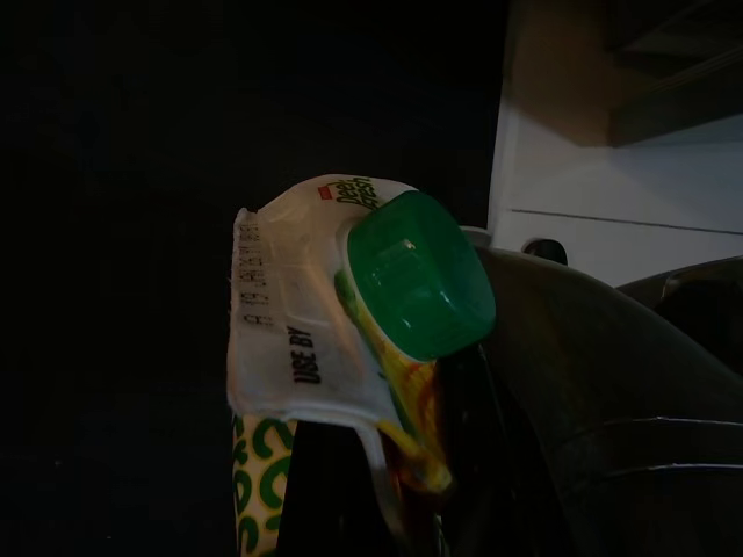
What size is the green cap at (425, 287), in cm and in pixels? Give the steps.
Actual span ~ 2.6 cm
Endpoints: (379, 208), (461, 348)
Apparent span = sqrt((461 - 379)**2 + (348 - 208)**2) = 162 px
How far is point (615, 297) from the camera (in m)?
0.145
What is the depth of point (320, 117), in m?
0.477
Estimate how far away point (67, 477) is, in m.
0.447
